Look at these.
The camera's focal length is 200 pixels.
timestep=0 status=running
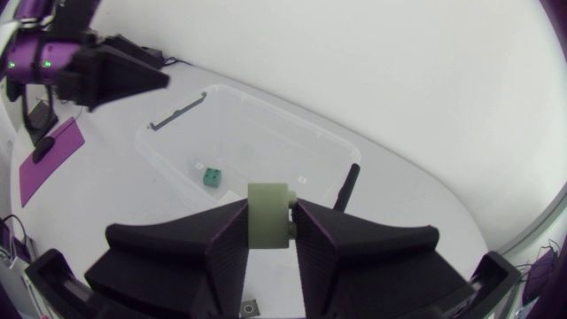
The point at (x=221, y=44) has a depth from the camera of 66.8 centimetres.
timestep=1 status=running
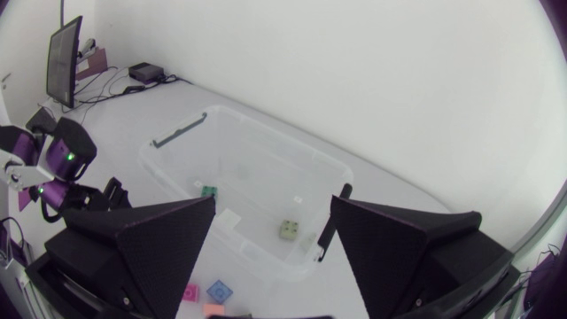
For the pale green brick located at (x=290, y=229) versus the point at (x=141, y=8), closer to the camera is the pale green brick located at (x=290, y=229).
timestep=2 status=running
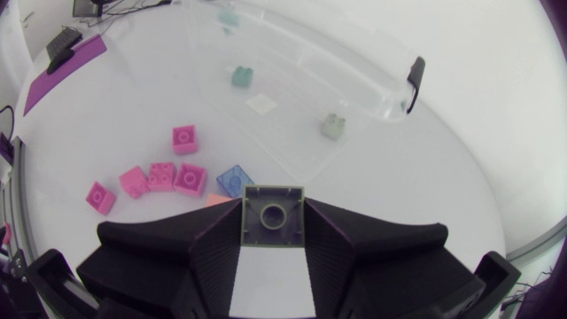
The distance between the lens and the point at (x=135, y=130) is 25.6 centimetres.
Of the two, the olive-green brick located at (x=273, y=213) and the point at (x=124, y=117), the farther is the point at (x=124, y=117).
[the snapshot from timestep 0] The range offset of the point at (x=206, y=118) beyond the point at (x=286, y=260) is 5.0 centimetres.
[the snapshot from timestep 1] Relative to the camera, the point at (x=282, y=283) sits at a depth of 29.6 centimetres.
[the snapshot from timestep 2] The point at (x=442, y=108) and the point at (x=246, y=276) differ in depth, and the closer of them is the point at (x=246, y=276).
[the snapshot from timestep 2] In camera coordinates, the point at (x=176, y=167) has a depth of 23.8 centimetres.
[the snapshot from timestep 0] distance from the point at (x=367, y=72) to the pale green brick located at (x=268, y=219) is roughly 52.3 centimetres
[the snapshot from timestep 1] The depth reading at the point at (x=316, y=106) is 61.5 centimetres.
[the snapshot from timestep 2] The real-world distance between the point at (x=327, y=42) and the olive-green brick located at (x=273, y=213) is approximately 26.7 centimetres.
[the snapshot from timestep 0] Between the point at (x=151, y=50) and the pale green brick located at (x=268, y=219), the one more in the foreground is the pale green brick located at (x=268, y=219).
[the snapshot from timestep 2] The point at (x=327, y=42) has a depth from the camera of 26.5 centimetres.
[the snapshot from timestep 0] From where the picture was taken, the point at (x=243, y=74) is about 70.5 centimetres away.
